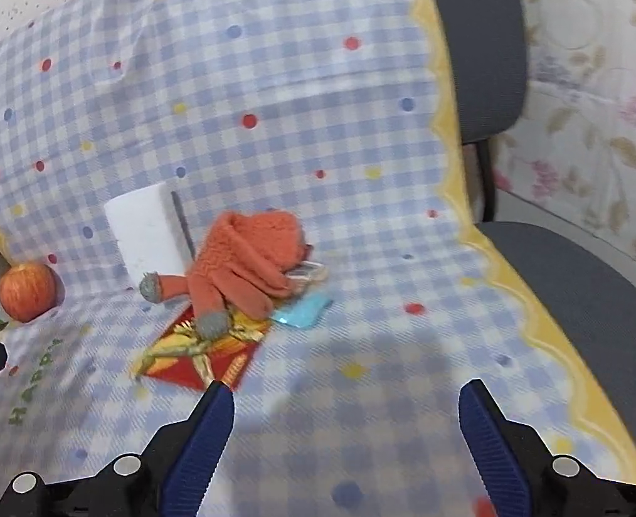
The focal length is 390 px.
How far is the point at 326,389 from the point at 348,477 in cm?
6.3

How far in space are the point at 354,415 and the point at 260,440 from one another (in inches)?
2.25

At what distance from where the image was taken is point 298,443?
199 mm

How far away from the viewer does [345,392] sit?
8.97 inches

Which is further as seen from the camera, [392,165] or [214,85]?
[392,165]

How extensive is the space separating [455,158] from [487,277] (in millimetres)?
147

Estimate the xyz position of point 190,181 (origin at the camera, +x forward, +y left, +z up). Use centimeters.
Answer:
(38.6, 13.4, 8.2)

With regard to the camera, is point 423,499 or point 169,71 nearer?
point 423,499

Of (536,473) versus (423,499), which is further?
(423,499)

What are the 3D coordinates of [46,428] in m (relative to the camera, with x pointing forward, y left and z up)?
(0.215, 0.207, -0.120)

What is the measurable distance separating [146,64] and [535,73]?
473 mm

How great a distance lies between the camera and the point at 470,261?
1.085 feet

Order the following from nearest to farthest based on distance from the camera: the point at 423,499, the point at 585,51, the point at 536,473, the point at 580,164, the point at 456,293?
the point at 536,473 → the point at 423,499 → the point at 456,293 → the point at 585,51 → the point at 580,164

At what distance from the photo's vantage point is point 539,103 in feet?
1.42

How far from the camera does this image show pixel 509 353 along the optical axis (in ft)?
0.75

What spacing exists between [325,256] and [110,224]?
0.23 metres

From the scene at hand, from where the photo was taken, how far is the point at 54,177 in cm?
34.9

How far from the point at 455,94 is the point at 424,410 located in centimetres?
31.2

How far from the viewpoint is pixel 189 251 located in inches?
15.54

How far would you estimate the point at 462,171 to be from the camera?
39.1cm

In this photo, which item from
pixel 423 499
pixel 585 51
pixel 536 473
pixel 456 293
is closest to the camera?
pixel 536 473

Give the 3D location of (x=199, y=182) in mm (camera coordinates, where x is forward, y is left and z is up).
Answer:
(387, 124, 80)

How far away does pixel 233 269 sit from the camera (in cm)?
32.0
